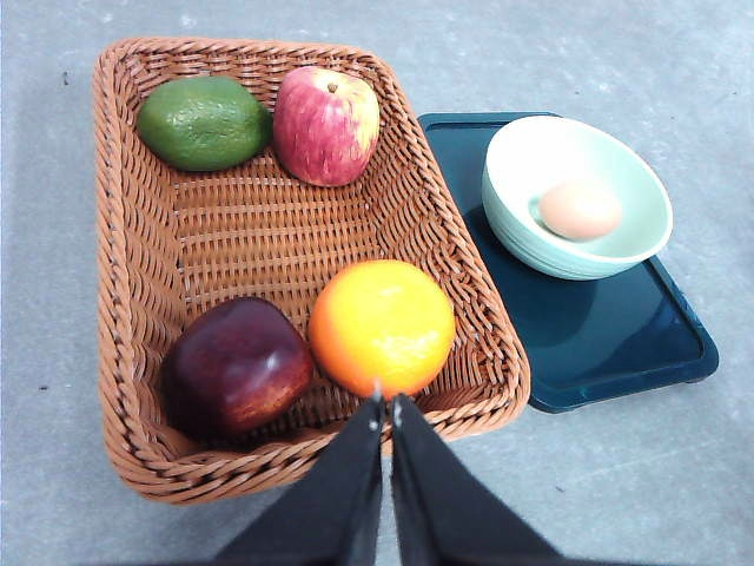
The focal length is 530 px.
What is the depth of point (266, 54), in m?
0.378
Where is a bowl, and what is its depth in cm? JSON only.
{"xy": [613, 242], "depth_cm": 40.4}
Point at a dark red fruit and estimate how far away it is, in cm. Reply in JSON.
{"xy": [235, 366], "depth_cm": 23.4}
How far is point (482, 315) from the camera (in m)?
0.294
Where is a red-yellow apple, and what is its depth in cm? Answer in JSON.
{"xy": [326, 124], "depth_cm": 33.1}
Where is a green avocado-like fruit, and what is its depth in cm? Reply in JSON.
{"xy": [202, 122], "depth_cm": 32.8}
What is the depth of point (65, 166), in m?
0.361
